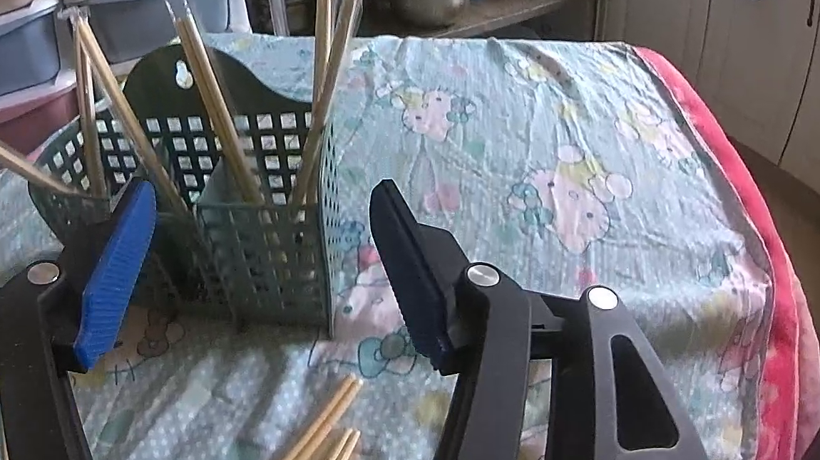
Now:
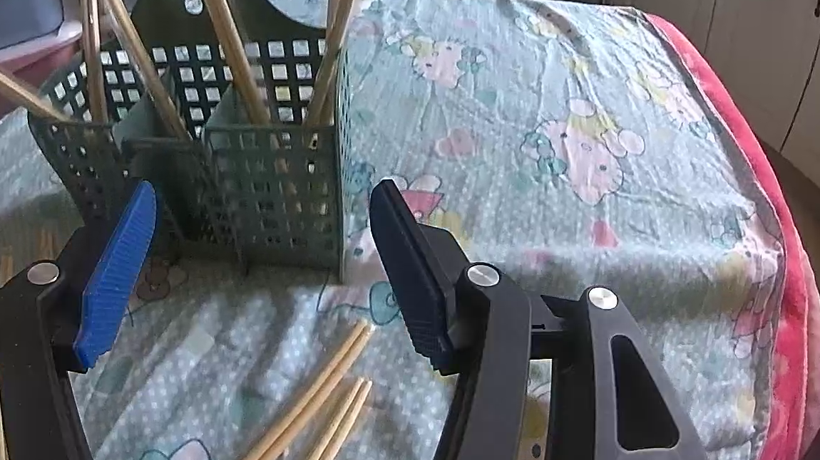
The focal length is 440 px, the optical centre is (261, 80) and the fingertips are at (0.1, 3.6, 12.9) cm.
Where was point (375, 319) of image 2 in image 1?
[363, 373]
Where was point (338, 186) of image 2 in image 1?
[325, 256]
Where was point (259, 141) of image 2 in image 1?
[249, 216]
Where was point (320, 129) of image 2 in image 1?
[306, 206]
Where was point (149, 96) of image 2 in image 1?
[143, 165]
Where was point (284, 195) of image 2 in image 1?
[274, 262]
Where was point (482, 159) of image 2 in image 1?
[469, 213]
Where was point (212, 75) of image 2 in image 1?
[203, 146]
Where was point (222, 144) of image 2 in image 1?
[214, 219]
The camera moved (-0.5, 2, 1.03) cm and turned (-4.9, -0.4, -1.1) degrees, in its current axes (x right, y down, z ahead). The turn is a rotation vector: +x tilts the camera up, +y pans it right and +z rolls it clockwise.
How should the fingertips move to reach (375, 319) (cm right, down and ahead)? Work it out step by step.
Match in image 1: (363, 373)
Lens distortion: too large to triangulate
Depth by eye ≈ 20.0 cm
Right of the camera ≈ 5.9 cm
Down from the camera ≈ 12.6 cm
From the fingertips = (right, down, depth) - fingertips = (5.9, 12.6, 20.0) - (0.1, 3.6, 12.9) = (5.8, 9.0, 7.1) cm
Between the fingers? no
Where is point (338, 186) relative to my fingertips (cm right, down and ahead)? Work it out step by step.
Match in image 1: (325, 256)
Lens distortion: too large to triangulate
Depth by eye ≈ 19.6 cm
Right of the camera ≈ 3.5 cm
Down from the camera ≈ 4.9 cm
From the fingertips = (right, down, depth) - fingertips = (3.5, 4.9, 19.6) - (0.1, 3.6, 12.9) = (3.4, 1.3, 6.7) cm
Between the fingers? no
